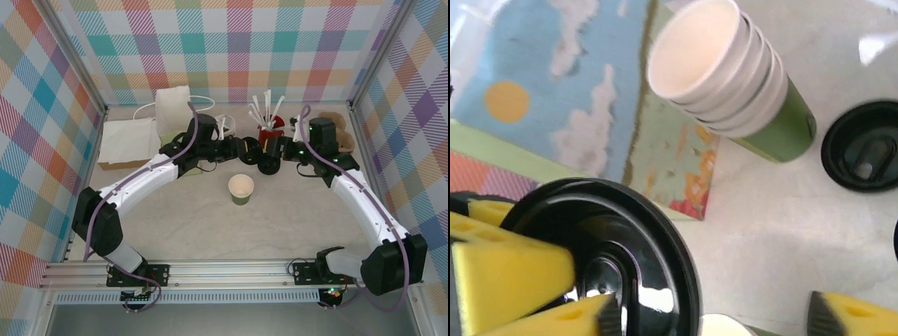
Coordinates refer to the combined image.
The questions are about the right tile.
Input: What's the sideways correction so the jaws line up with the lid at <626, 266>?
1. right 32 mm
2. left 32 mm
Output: 2
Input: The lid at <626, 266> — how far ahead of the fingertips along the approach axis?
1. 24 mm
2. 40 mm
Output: 2
